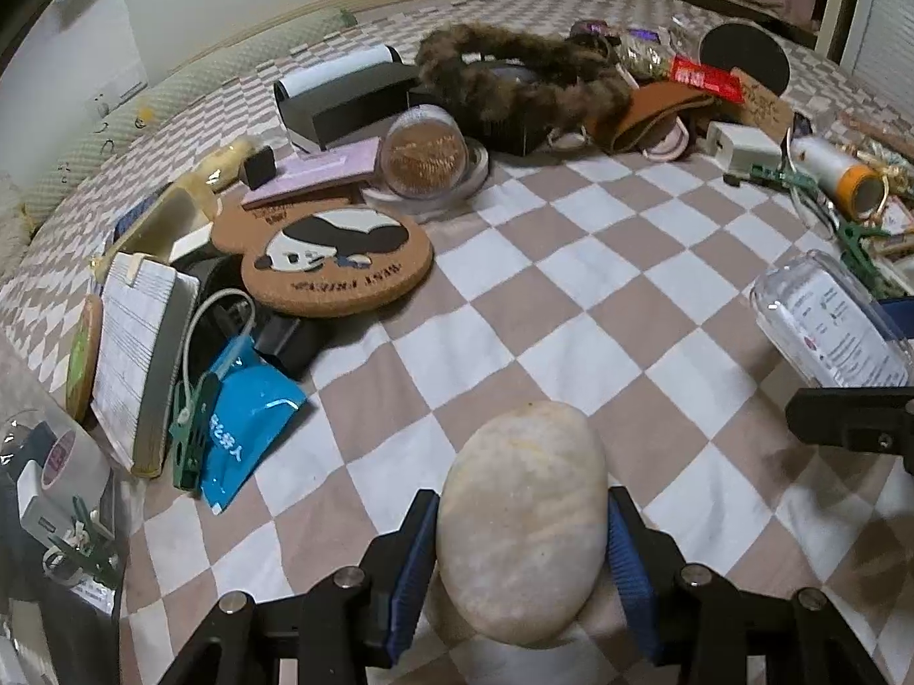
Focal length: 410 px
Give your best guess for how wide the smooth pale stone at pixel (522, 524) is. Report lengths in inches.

1.7in.

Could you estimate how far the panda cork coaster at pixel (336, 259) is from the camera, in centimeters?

16.8cm.

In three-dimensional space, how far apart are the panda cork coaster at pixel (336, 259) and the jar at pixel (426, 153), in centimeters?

7.7cm.

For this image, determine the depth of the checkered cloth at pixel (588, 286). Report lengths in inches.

7.1in.

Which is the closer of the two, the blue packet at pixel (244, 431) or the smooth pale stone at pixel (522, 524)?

The smooth pale stone.

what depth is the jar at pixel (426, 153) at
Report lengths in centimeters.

18.6cm.

